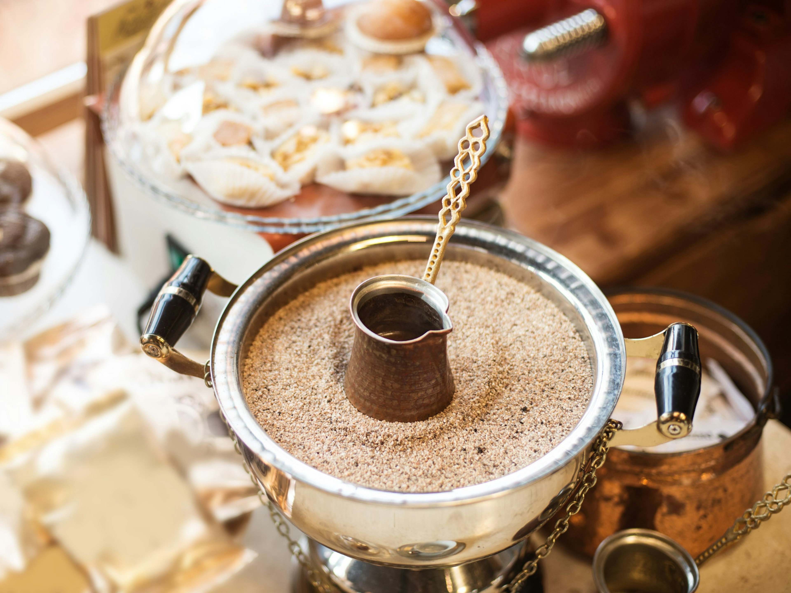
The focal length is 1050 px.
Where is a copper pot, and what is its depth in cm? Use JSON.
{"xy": [686, 474], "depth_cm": 78.0}
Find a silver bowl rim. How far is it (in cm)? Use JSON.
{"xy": [491, 489], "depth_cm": 61.5}
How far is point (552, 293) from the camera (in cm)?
75.4
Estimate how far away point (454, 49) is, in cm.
107.8
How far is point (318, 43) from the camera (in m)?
1.054
